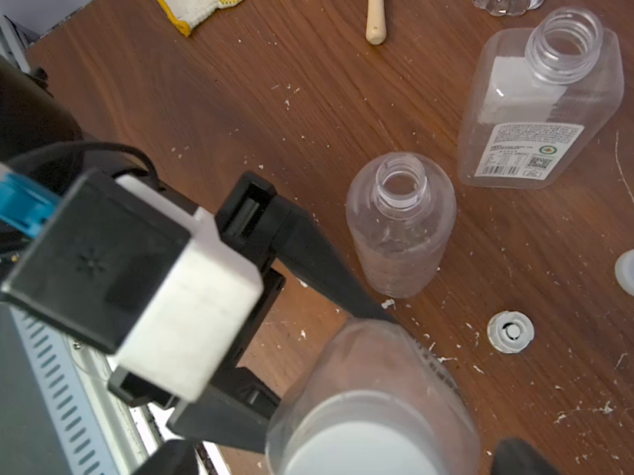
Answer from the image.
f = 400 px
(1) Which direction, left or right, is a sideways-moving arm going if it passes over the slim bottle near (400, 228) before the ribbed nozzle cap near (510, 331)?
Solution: Right
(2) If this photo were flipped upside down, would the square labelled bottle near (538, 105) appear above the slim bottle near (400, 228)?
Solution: No
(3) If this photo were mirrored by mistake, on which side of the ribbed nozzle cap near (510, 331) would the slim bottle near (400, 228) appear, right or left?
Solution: Right
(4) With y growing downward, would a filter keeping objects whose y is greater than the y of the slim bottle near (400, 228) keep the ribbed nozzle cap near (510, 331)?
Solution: Yes
